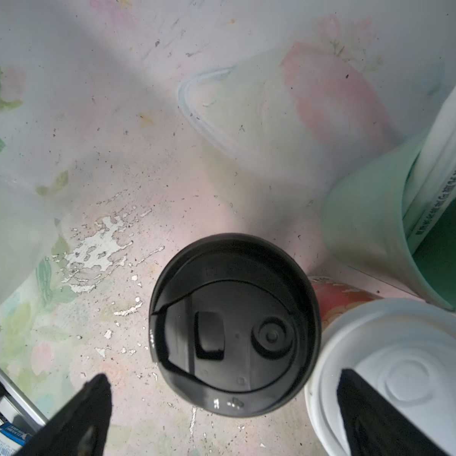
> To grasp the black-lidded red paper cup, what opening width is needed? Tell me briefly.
7.9 centimeters, roughly.
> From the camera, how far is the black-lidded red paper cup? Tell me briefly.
I'd estimate 11.8 centimeters.
